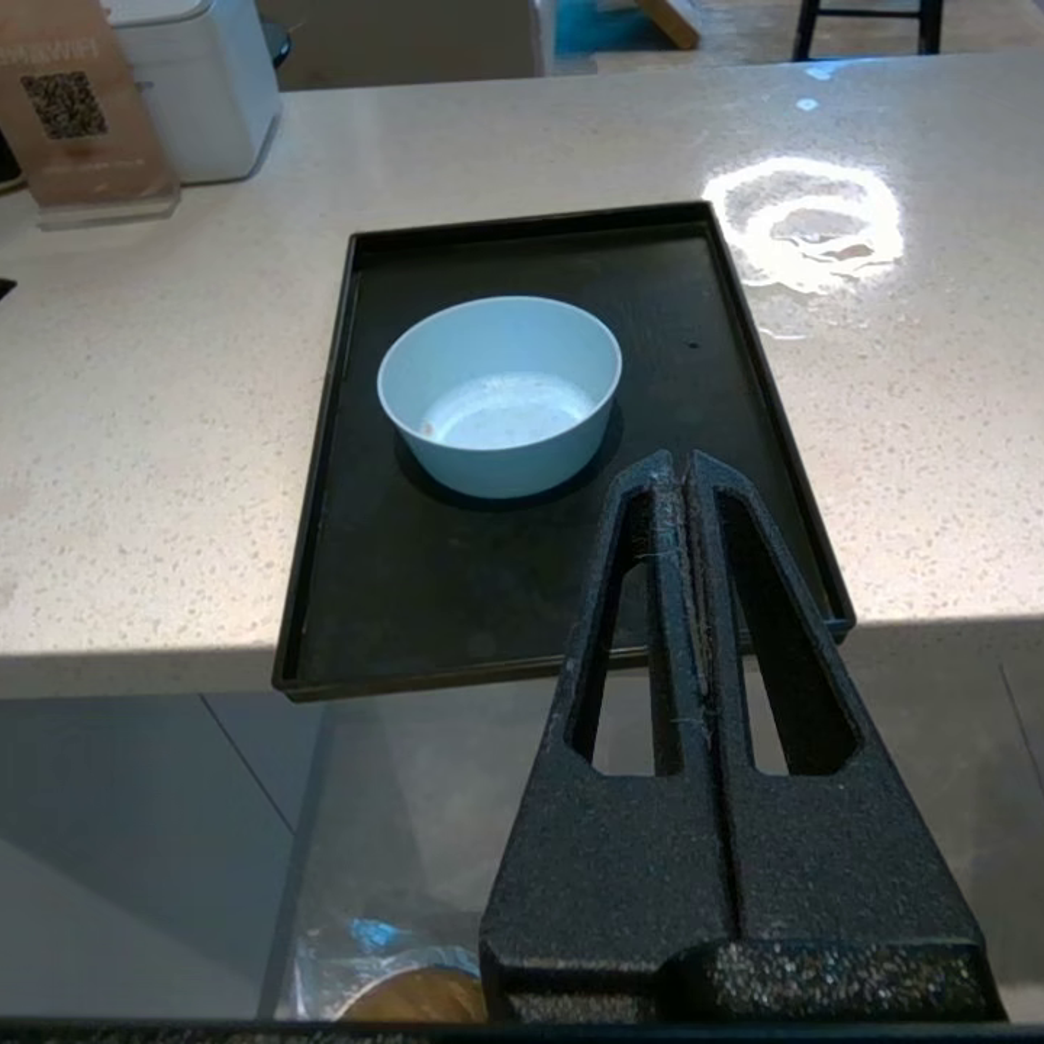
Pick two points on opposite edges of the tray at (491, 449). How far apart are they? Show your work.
Real span ~ 24.9 cm
Edges: (309, 469), (784, 419)
Span in the image = sqrt((784 - 309)**2 + (469 - 419)**2) = 478 px
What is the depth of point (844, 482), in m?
0.484
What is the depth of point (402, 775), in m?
1.298
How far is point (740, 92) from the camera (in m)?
0.800
